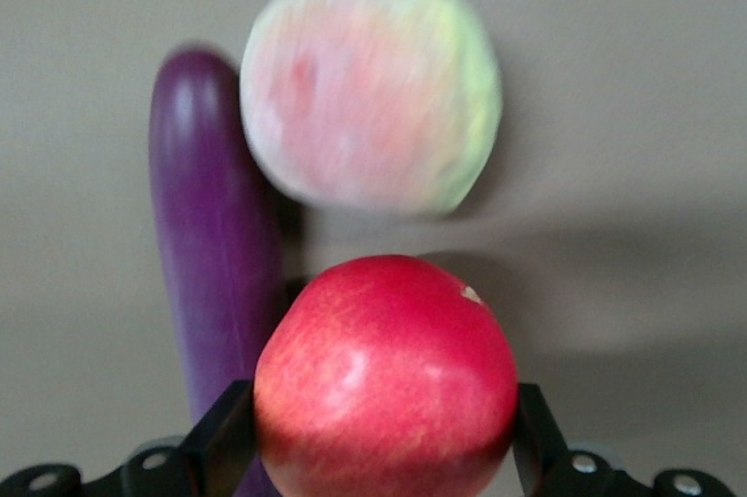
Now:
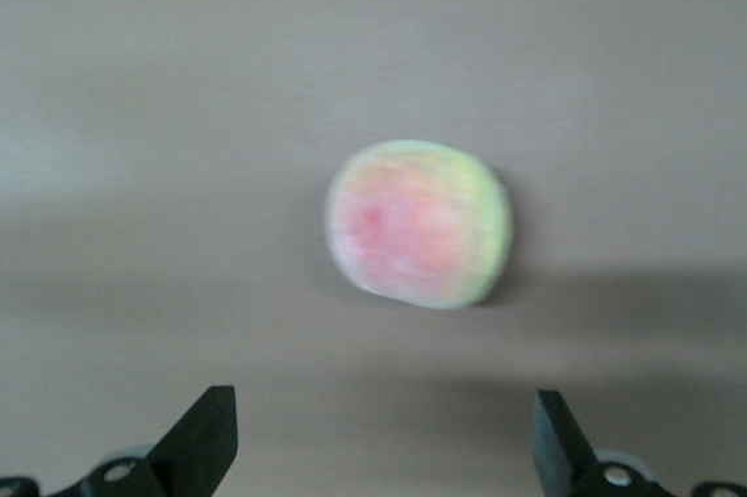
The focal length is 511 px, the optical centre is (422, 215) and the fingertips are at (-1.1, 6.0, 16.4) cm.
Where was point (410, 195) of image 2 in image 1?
[358, 36]
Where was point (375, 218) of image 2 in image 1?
[304, 74]
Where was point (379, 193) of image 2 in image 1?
[311, 36]
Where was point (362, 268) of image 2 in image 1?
[283, 152]
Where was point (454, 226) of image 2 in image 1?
[427, 81]
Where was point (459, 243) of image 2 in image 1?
[435, 107]
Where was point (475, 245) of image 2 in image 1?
[459, 111]
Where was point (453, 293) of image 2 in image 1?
[423, 186]
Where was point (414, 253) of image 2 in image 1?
[364, 123]
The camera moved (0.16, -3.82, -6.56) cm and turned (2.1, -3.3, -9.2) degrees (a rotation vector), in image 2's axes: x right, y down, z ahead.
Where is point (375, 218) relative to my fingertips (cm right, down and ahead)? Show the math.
In image 1: (304, 74)
Lens distortion: small
Corrected for the turn = (304, 74) rotated by (-2.1, 3.3, 9.2) degrees = (357, 81)
Parallax in y = 81 - 218 = -137 px
Pixels from centre = 81 - 215 = -134 px
Depth = (focal length · move down - pixels from centre · move ahead) / parallax = (511 · (-3.82) - (-134) · (-6.56)) / (-137) = (-1952.02 - 879.04) / (-137) = -2831.06 / (-137) = 20.7 cm
Right of the camera = (x - centre x) · depth / focal length = (375 - 422) · 20.7 / 511 = -1.9 cm
Down from the camera = (y - centre y) · depth / focal length = (218 - 215) · 20.7 / 511 = 0.1 cm
Offset = (right, down, depth) - fingertips = (-1.9, 0.1, 20.7) - (-1.1, 6.0, 16.4) = (-0.8, -5.9, 4.3) cm
Would the fingertips close on that exact spot? no
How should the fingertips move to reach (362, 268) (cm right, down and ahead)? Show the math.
In image 1: (283, 152)
Lens distortion: small
Corrected for the turn = (283, 152) rotated by (-2.1, 3.3, 9.2) degrees = (325, 153)
Parallax in y = 153 - 268 = -115 px
Pixels from centre = 153 - 215 = -62 px
Depth = (focal length · move down - pixels from centre · move ahead) / parallax = (511 · (-3.82) - (-62) · (-6.56)) / (-115) = (-1952.02 - 406.72) / (-115) = -2358.74 / (-115) = 20.5 cm
Right of the camera = (x - centre x) · depth / focal length = (362 - 422) · 20.5 / 511 = -2.4 cm
Down from the camera = (y - centre y) · depth / focal length = (268 - 215) · 20.5 / 511 = 2.1 cm
Offset = (right, down, depth) - fingertips = (-2.4, 2.1, 20.5) - (-1.1, 6.0, 16.4) = (-1.3, -3.9, 4.1) cm
Would the fingertips close on that exact spot? no
